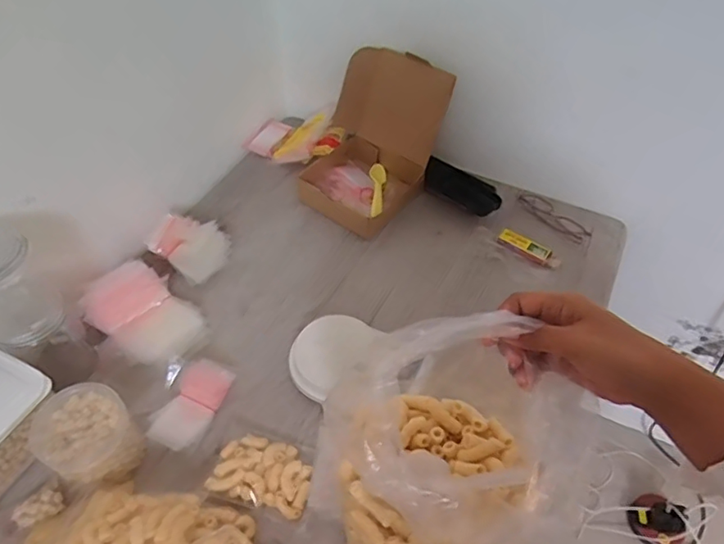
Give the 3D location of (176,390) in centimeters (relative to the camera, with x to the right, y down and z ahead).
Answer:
(-23.8, 15.2, 70.3)

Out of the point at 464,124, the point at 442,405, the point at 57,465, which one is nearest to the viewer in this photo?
the point at 442,405

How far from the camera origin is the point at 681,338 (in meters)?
1.09

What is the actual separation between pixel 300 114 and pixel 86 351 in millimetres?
582

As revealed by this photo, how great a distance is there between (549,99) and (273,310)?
50.6cm

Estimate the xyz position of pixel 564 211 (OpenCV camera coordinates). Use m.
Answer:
(0.350, -0.104, 0.945)

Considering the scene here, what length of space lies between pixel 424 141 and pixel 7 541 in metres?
0.79

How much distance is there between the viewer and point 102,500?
57.0cm

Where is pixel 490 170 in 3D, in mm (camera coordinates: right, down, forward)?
(237, -187, 1004)

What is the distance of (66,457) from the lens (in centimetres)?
59.5

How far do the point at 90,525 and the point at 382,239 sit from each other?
537 millimetres

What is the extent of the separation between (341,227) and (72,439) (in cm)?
48.4

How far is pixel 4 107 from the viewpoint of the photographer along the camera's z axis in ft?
2.58

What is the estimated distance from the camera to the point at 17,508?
608 mm

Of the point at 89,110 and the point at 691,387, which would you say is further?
the point at 89,110

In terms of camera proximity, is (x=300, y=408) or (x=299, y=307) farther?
(x=299, y=307)

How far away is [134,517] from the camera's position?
0.55 meters

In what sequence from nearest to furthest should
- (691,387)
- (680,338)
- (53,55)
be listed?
1. (691,387)
2. (53,55)
3. (680,338)

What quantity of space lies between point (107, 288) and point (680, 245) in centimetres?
95.7

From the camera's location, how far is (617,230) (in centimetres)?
94.5

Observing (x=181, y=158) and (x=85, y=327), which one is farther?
(x=181, y=158)

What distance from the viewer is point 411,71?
2.870ft

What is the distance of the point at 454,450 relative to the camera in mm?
493
